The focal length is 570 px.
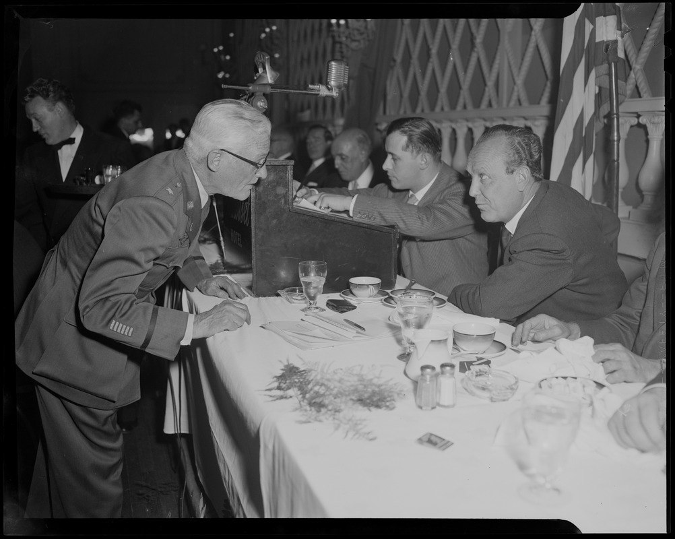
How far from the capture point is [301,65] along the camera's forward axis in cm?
897

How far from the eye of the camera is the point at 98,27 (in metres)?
9.24

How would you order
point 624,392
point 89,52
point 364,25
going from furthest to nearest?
point 89,52 → point 364,25 → point 624,392

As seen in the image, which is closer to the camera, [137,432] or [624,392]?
[624,392]

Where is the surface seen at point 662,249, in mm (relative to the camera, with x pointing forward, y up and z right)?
(1743, 60, 989)

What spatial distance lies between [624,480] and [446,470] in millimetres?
313

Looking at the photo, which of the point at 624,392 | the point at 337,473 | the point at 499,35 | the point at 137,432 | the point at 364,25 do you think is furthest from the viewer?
the point at 364,25

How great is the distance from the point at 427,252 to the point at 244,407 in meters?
1.84

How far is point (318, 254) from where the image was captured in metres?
2.30

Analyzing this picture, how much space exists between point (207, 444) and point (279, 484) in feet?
2.93

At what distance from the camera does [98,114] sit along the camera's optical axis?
9.24m

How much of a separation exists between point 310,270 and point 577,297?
3.60ft

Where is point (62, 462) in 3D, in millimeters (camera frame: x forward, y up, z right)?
(1935, -652, -929)

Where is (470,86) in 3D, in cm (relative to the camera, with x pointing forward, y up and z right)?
(543, 173, 126)

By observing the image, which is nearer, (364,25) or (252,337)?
(252,337)

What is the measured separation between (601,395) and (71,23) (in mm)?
9543

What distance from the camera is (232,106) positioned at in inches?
71.4

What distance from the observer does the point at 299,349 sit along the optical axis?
5.37 feet

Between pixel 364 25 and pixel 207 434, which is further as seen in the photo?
pixel 364 25

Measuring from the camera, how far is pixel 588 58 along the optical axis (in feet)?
10.8

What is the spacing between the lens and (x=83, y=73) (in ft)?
28.7

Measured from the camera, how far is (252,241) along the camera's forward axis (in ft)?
7.32

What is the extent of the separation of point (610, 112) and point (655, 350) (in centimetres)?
202
